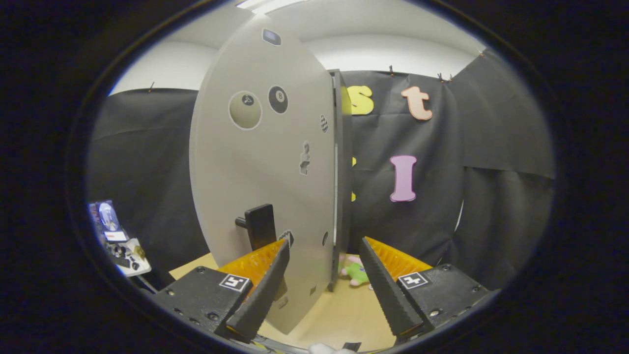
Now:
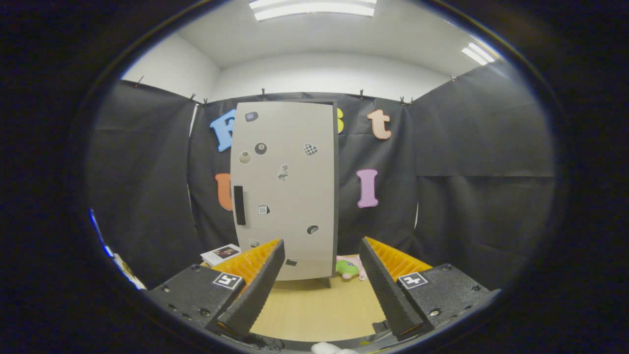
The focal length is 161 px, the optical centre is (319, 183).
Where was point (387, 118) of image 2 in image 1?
[425, 96]
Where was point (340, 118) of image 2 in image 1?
[368, 96]
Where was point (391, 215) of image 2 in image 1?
[431, 212]
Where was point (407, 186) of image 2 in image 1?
[451, 178]
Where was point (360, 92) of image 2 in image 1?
[390, 68]
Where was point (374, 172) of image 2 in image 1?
[412, 159]
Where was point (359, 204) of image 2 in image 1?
[392, 198]
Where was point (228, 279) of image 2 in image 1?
on the gripper
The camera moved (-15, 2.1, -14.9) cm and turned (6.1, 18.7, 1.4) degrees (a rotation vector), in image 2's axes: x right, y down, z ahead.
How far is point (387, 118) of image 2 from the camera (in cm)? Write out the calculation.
Same point in image 1: (425, 96)
Lens distortion: too large to triangulate
Estimated depth ≈ 113.0 cm
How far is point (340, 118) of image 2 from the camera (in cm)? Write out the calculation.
Same point in image 1: (368, 96)
Lens distortion: too large to triangulate
Estimated depth ≈ 112.2 cm
